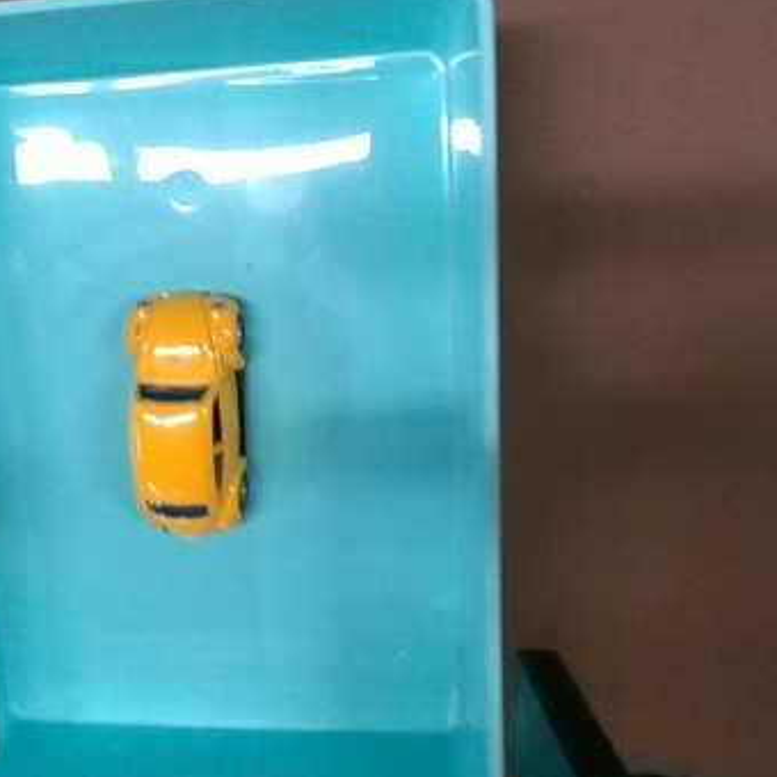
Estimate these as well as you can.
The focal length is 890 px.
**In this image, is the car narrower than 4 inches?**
yes

